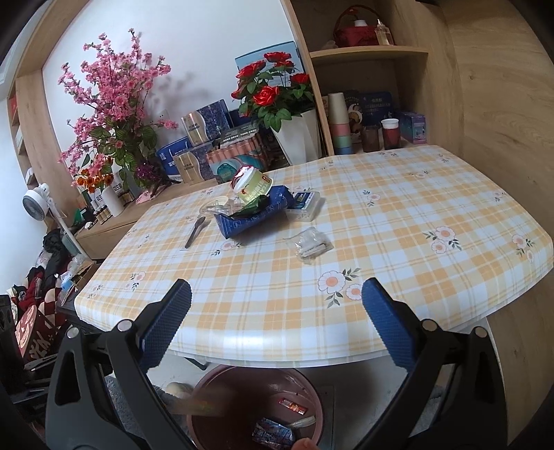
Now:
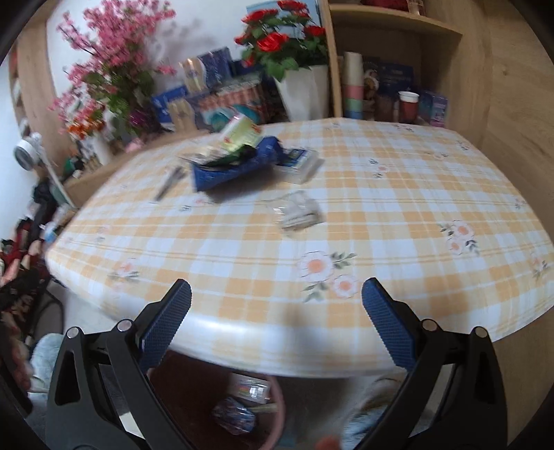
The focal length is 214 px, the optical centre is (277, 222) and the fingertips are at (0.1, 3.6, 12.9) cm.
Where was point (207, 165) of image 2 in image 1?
[233, 215]
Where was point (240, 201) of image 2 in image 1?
[263, 242]
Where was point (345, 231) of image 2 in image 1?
[349, 252]
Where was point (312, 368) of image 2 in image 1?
[341, 355]
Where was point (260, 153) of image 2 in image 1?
[273, 200]
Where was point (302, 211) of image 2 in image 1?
[315, 242]
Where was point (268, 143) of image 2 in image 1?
[279, 192]
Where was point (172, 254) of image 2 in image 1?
[213, 290]
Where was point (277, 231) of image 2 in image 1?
[298, 260]
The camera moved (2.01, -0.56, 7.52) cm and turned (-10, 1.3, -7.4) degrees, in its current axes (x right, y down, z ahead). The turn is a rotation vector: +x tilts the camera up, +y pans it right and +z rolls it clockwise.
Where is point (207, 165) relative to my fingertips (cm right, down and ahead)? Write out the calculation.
Match in image 1: (233, 215)
Lens distortion: too large to triangulate
Estimated depth ~ 27.8 cm
Right of the camera ~ -9.7 cm
Down from the camera ~ -7.9 cm
Offset = (right, down, depth) - fingertips = (-9.7, -7.9, 27.8) - (0.1, 3.6, 12.9) = (-9.8, -11.5, 14.9) cm
Between the fingers? no
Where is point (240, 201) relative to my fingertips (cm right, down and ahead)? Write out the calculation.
Match in image 1: (263, 242)
Lens distortion: small
Corrected for the turn = (263, 242) rotated by (10, -1.3, 7.4) degrees = (258, 202)
Disparity in x = 258 - 240 = 18 px
Pixels from centre = 258 - 277 = -19 px
Depth = (focal length * move right - pixels from centre * move ahead) / disparity = (214 * 2.01 - (-19) * 7.52) / 18 = (430.14 - (-142.88)) / 18 = 573.02 / 18 = 31.8 cm
Right of the camera = (x - centre x) * depth / focal length = (240 - 277) * 31.8 / 214 = -5.5 cm
Down from the camera = (y - centre y) * depth / focal length = (201 - 222) * 31.8 / 214 = -3.1 cm
Offset = (right, down, depth) - fingertips = (-5.5, -3.1, 31.8) - (0.1, 3.6, 12.9) = (-5.6, -6.7, 18.9) cm
Between the fingers? no
